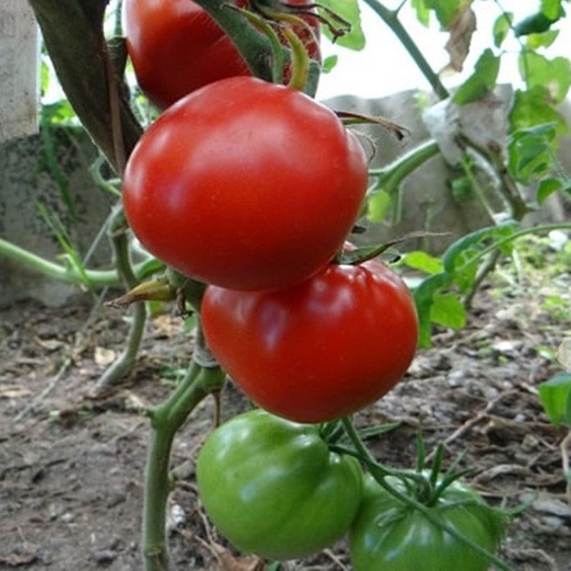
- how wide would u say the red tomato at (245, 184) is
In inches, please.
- Approximately 2.8 inches.
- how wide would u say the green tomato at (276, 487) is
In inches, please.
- Approximately 2.6 inches.
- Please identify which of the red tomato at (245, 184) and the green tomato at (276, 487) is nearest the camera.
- The red tomato.
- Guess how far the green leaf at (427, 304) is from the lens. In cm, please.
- Approximately 59.4 centimeters.
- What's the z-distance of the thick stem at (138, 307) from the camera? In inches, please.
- Approximately 32.0 inches.
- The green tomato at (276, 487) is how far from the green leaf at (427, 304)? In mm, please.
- Approximately 141 millimeters.
